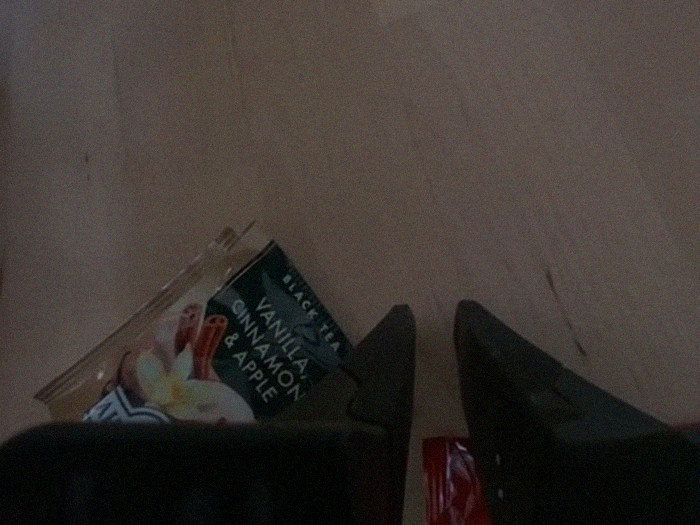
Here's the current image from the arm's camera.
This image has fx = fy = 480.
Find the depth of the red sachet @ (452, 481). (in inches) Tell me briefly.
Approximately 3.5 inches.

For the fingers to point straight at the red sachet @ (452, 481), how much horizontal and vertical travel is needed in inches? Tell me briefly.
It needs 0.1 inches right and 0.6 inches down.

